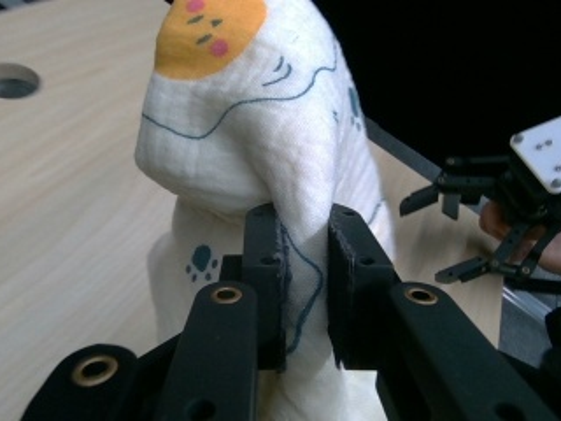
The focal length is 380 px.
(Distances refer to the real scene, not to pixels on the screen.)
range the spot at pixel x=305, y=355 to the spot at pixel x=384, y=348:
0.9 inches
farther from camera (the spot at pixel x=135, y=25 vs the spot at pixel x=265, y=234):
The spot at pixel x=135, y=25
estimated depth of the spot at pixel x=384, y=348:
3.0 inches
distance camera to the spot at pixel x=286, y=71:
3.9 inches
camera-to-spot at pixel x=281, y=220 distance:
3.8 inches
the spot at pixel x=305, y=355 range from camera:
3.7 inches
